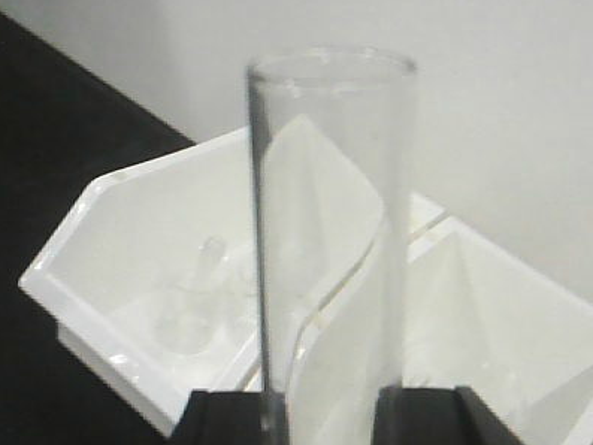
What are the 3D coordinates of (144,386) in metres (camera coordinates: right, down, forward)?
(-0.084, 0.091, 0.414)

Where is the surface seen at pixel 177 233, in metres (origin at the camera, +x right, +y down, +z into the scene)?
(-0.082, 0.008, 0.517)

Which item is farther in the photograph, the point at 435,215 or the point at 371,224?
the point at 435,215

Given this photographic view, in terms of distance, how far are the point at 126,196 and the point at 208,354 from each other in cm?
11.3

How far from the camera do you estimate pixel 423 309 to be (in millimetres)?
514

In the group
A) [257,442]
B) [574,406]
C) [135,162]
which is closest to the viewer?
[257,442]

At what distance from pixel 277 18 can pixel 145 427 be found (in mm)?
353

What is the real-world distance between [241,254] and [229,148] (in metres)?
0.08

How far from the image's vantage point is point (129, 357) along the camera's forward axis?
0.43 m

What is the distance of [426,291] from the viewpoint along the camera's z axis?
1.686 feet

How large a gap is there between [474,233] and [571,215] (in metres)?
0.07

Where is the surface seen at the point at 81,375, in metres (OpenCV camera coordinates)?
(-0.141, 0.101, 0.494)

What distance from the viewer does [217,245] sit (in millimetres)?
552

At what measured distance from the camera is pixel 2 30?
2.911 feet

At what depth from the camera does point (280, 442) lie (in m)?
0.10

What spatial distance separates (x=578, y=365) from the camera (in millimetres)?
483

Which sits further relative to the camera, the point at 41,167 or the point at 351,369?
the point at 41,167

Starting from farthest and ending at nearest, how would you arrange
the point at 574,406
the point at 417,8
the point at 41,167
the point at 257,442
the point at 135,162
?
the point at 135,162
the point at 41,167
the point at 417,8
the point at 574,406
the point at 257,442

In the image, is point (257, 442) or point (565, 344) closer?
point (257, 442)

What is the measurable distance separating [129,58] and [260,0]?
185 millimetres

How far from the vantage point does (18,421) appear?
454 mm

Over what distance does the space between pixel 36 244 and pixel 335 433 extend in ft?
1.75

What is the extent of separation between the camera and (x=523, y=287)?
0.54 m
